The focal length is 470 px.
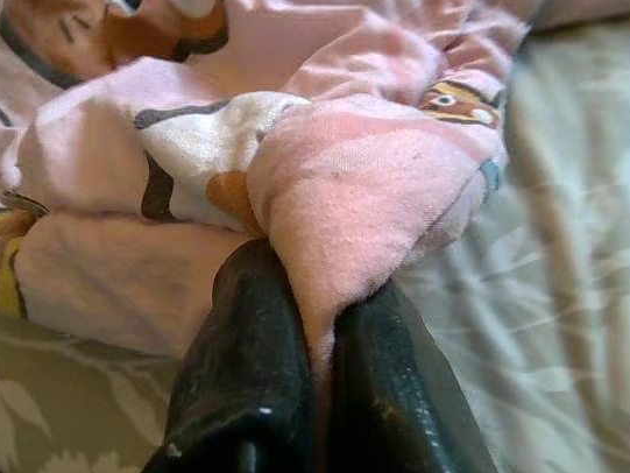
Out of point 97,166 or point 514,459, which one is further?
point 514,459

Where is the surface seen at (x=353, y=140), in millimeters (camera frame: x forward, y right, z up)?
(81, 6, 17)

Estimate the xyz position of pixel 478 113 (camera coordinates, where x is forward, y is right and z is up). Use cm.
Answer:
(24.2, 8.2, 6.3)

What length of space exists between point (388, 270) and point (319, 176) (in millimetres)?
19

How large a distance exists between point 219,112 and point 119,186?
0.036 metres

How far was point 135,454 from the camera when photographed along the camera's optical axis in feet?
0.660

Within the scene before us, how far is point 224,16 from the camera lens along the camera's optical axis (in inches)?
10.94

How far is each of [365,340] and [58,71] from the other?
0.985ft

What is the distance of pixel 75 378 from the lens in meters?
0.216

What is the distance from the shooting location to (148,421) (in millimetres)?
202

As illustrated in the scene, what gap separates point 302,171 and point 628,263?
21.9cm

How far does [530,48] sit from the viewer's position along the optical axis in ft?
1.036

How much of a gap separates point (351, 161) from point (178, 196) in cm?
5.3

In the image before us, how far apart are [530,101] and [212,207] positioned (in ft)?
0.831

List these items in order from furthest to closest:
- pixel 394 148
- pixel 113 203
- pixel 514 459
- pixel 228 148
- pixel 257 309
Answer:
pixel 514 459 > pixel 113 203 > pixel 228 148 > pixel 394 148 > pixel 257 309

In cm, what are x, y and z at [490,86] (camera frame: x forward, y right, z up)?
(26.7, 9.8, 8.4)

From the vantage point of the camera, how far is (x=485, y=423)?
0.194m

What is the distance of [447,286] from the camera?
22.2 cm

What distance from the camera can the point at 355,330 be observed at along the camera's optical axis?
0.059 meters

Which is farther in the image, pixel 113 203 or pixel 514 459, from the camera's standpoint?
pixel 514 459

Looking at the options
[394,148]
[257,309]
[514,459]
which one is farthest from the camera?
[514,459]

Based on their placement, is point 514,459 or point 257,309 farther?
point 514,459

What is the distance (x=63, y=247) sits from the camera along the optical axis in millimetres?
146
